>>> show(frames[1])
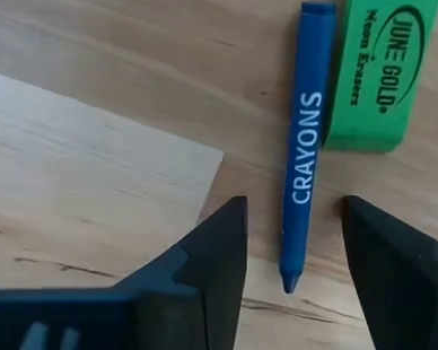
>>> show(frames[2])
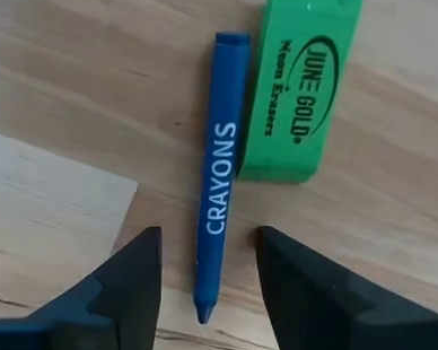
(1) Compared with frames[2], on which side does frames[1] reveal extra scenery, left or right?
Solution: left
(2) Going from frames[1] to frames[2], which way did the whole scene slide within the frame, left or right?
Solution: left
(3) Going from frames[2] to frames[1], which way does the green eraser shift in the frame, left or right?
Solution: right
